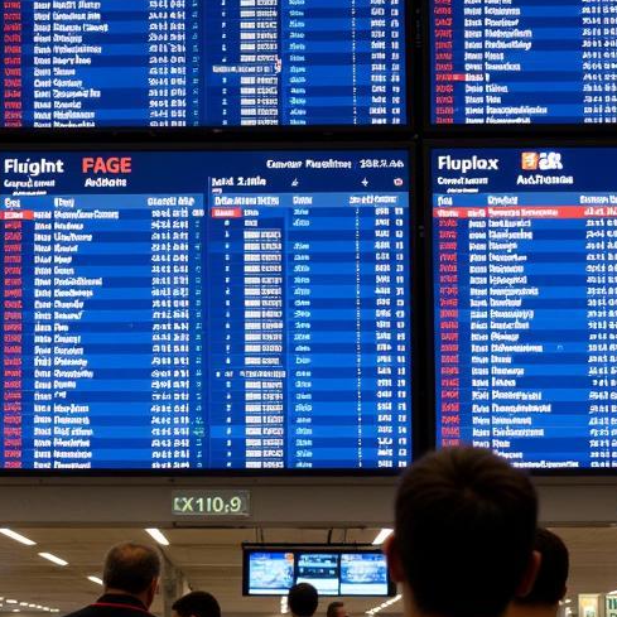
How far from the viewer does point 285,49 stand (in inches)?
229

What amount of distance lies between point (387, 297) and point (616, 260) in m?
0.74

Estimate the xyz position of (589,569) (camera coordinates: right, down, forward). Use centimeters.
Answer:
(333, 310, 2149)

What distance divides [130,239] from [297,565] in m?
6.36

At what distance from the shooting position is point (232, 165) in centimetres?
577

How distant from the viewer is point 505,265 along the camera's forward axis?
18.9 ft

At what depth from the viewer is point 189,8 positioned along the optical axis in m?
5.84

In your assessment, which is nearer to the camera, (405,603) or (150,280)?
(405,603)

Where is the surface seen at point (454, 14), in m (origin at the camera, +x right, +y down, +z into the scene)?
(0.48, -0.96, 5.83)

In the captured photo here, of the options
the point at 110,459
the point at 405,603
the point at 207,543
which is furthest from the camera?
the point at 207,543

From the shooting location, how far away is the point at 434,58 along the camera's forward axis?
581 centimetres

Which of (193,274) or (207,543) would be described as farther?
(207,543)

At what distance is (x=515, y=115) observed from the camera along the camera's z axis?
5.81 metres

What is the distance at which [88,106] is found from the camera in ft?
19.1

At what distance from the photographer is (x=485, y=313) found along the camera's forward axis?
574 centimetres

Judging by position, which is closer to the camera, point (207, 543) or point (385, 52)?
point (385, 52)

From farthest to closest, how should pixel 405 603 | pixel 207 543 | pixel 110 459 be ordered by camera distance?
1. pixel 207 543
2. pixel 110 459
3. pixel 405 603

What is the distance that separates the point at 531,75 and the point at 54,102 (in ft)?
5.13

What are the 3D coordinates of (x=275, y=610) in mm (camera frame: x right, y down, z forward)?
(-778, 7059, 42024)

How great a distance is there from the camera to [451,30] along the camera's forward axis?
19.1ft

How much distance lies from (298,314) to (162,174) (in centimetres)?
64

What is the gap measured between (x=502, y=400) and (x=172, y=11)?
1665 mm

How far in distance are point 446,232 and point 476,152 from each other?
0.28 metres
